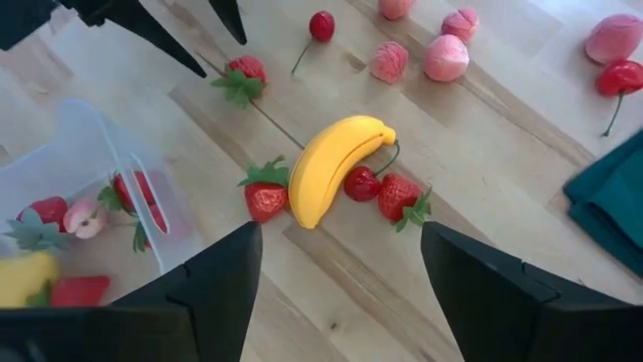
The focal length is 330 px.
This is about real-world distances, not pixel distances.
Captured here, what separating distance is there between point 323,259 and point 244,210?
0.071 meters

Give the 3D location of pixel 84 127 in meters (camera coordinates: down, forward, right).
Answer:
(-0.046, 0.281, -0.204)

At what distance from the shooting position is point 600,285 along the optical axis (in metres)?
0.223

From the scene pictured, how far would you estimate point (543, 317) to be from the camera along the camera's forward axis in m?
0.060

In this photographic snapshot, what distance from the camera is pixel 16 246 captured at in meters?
0.264

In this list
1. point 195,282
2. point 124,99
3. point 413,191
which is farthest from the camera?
point 124,99

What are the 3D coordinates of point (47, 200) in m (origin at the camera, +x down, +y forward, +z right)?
(0.016, 0.255, -0.216)

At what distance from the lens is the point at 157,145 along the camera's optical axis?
0.892ft

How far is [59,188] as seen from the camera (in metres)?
0.272

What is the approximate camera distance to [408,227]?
0.242m

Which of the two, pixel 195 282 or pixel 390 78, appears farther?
pixel 390 78

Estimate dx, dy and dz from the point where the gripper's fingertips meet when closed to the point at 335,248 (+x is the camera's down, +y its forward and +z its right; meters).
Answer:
(0.032, 0.134, 0.000)

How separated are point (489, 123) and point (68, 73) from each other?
1.196ft

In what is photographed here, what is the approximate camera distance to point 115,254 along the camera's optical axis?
257 mm

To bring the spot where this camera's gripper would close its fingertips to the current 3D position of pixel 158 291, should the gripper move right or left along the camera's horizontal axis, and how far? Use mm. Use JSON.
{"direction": "left", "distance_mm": 41}

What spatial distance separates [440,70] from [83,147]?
298mm

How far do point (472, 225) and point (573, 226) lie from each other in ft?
0.230

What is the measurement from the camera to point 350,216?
0.247 meters

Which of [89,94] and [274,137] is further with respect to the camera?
[89,94]

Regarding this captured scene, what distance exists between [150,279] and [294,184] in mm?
137

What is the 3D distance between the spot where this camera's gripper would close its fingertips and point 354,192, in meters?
0.126

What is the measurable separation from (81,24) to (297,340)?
0.338m

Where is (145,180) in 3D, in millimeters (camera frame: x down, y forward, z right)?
(0, 213, -115)

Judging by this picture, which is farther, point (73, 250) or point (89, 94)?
point (89, 94)

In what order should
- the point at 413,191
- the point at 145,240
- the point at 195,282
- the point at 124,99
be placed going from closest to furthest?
1. the point at 195,282
2. the point at 413,191
3. the point at 145,240
4. the point at 124,99

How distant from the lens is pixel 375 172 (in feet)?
0.825

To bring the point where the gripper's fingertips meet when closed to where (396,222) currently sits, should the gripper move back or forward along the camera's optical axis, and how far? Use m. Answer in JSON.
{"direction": "forward", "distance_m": 0.118}
